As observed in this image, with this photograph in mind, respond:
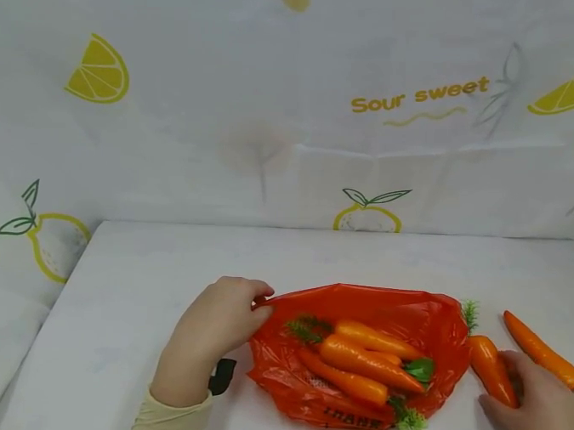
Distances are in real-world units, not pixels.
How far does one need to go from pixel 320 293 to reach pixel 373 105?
295mm

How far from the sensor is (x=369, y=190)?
0.66 metres

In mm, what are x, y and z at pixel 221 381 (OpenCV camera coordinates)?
(-79, 227, 502)

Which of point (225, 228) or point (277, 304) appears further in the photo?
point (225, 228)

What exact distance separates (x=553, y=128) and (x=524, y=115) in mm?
60

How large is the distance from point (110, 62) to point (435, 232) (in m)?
0.61

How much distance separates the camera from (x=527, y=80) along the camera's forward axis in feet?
1.57

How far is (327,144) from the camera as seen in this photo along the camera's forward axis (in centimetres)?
57.5

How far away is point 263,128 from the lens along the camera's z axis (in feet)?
1.87

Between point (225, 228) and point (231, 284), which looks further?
point (225, 228)

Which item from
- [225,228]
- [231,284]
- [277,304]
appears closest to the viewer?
[231,284]

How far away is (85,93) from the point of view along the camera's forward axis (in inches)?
21.06

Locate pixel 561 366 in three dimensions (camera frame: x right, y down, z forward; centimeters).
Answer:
(39.6, 24.3, 55.7)

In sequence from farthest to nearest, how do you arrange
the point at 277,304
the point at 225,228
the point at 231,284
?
the point at 225,228
the point at 277,304
the point at 231,284

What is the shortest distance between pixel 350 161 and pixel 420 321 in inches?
12.39

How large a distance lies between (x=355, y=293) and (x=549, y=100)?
395mm

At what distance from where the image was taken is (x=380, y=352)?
57.1 centimetres

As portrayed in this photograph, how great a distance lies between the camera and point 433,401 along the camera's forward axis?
0.52 metres

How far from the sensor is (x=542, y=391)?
0.47 m

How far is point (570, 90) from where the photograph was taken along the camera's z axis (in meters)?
0.49

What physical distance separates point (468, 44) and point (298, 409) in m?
0.52

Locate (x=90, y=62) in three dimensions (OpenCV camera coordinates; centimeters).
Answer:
(-23.2, -20.1, 48.1)
